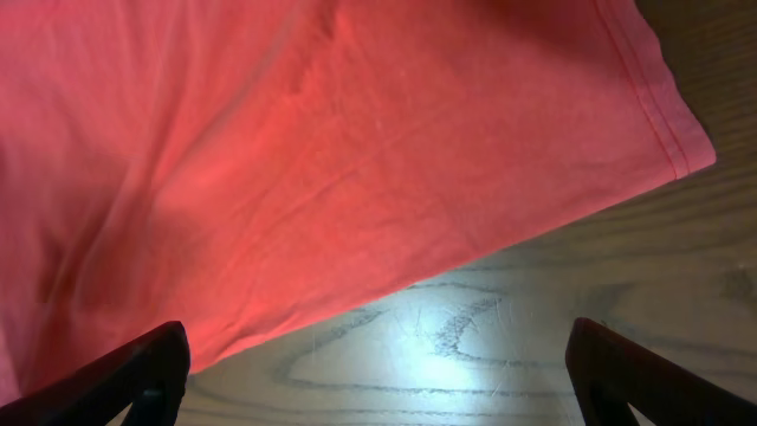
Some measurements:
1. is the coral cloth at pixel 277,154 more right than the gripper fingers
No.
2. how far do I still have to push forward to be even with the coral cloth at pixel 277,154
Around 19.9 cm.
